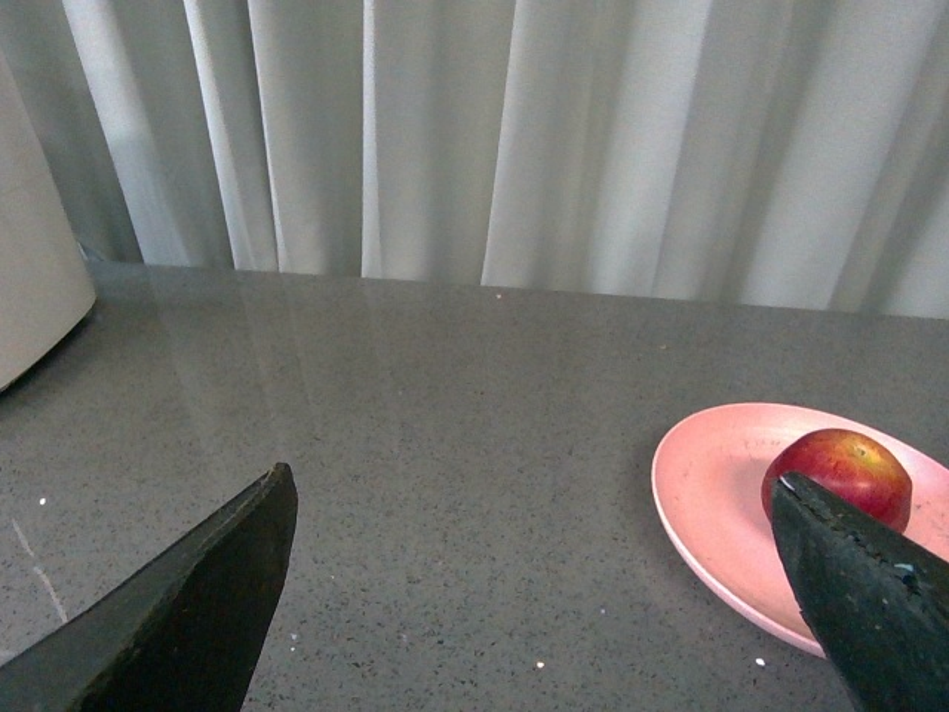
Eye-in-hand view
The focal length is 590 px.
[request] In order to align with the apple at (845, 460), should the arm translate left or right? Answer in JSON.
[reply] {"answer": "right"}
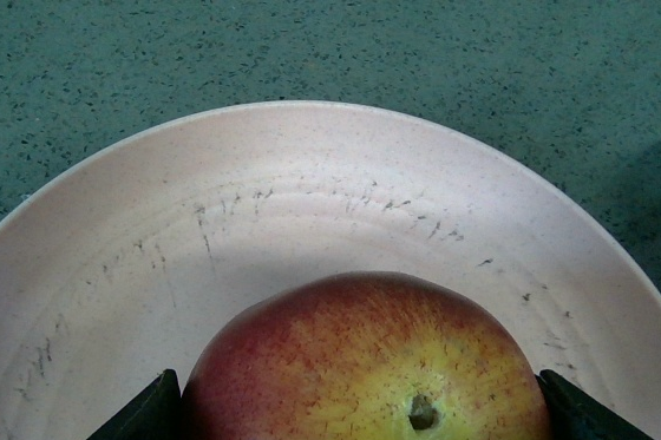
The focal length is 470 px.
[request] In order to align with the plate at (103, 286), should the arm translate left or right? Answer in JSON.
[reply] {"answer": "left"}
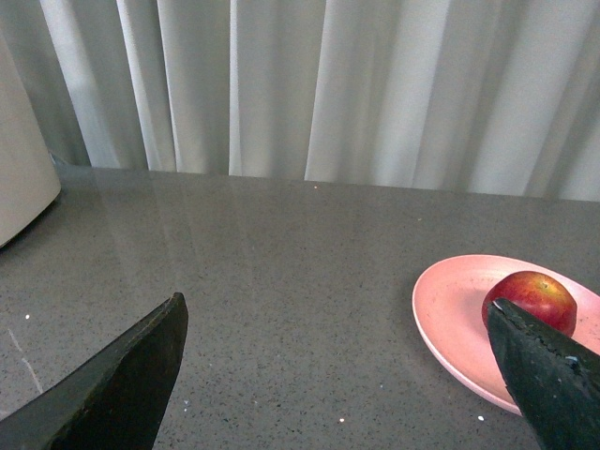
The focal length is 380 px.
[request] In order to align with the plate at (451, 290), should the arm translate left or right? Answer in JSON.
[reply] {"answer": "right"}
